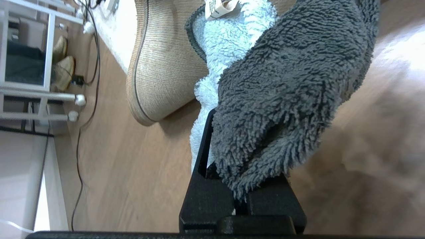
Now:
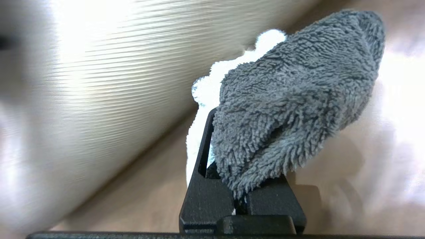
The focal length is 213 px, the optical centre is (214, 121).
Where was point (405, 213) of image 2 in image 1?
out of view
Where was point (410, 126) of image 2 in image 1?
out of view
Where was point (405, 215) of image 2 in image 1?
out of view
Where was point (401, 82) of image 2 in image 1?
out of view
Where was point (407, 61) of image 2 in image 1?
out of view
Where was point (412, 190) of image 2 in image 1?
out of view
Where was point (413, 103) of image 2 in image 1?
out of view
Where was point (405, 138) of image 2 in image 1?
out of view
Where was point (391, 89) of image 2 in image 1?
out of view
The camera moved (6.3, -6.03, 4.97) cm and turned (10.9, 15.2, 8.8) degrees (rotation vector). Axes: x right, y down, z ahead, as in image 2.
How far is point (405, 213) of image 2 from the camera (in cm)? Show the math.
In image 1: out of view, so can't triangulate
Depth ≈ 14.4 cm
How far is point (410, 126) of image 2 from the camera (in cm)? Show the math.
In image 1: out of view, so can't triangulate
Depth ≈ 14.5 cm
